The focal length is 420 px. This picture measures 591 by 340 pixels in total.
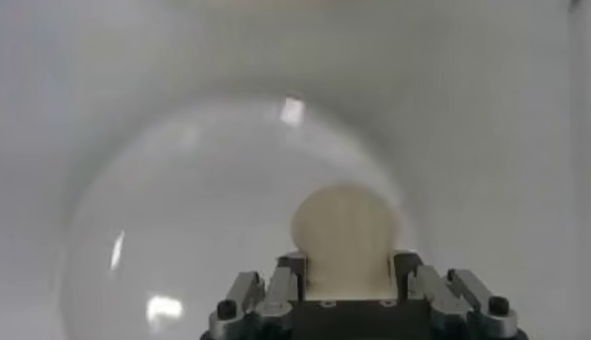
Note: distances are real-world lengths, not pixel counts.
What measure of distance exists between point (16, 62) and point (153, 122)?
0.124m

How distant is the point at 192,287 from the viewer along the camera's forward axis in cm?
37.8

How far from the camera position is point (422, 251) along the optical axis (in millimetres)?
392

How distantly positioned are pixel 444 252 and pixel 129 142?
309mm

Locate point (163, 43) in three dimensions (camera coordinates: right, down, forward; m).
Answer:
(-0.117, -0.114, 0.382)

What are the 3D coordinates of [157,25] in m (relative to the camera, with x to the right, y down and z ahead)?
(-0.123, -0.130, 0.382)

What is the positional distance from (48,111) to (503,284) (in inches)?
17.84

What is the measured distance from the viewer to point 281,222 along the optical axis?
0.384 metres

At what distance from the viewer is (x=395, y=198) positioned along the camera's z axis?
0.390 m

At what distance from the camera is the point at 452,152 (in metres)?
0.398

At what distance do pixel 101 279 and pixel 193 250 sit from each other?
0.079 m

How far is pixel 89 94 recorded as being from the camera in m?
0.378

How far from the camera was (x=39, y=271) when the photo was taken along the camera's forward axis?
0.375m

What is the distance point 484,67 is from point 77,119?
0.385 m

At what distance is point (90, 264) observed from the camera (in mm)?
365

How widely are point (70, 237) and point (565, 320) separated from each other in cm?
47.3

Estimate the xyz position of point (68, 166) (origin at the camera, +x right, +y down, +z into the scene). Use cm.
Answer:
(-19.6, -0.3, 37.7)

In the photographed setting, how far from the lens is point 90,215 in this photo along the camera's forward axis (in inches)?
14.27
